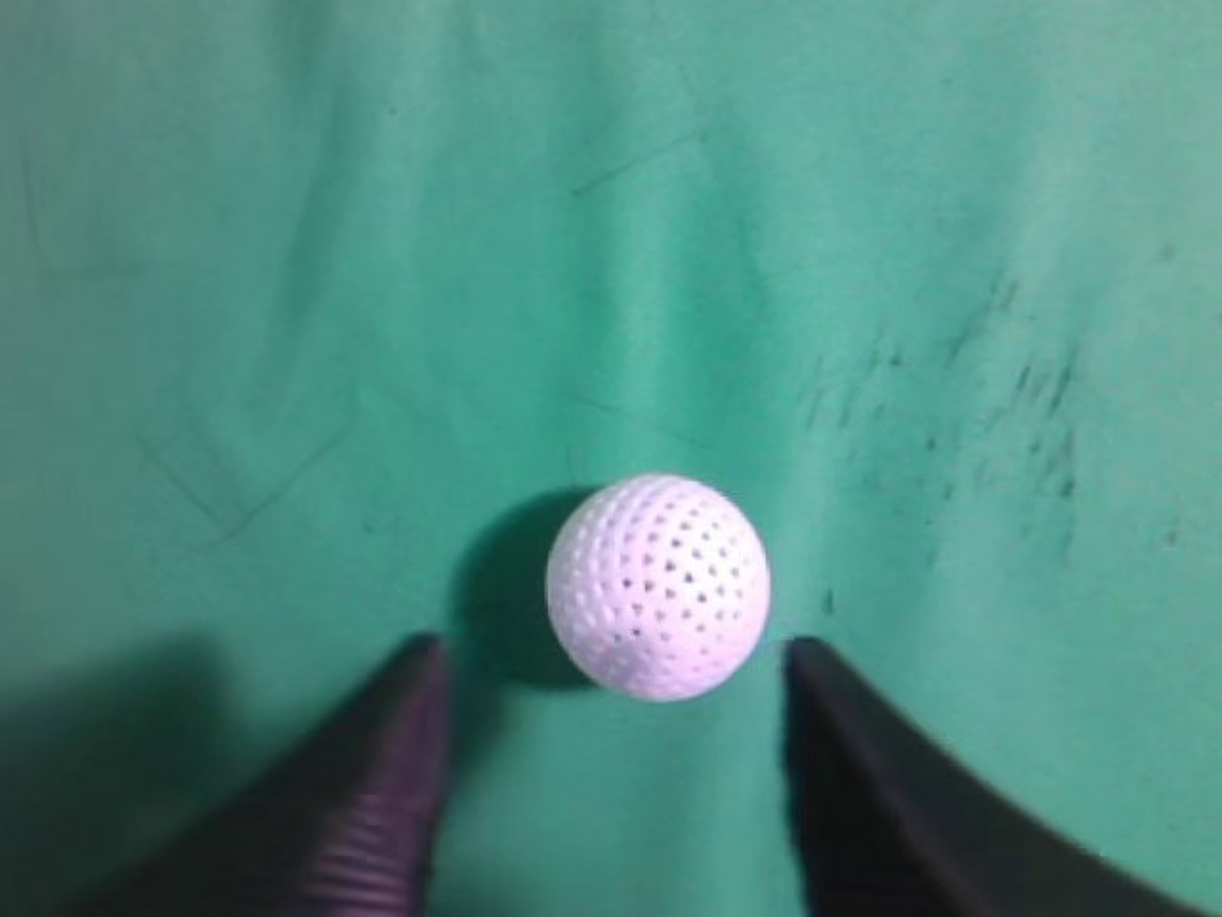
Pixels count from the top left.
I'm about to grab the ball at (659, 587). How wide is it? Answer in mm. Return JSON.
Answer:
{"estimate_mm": 40}
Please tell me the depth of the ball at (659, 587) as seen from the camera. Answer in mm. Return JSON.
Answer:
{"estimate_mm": 155}
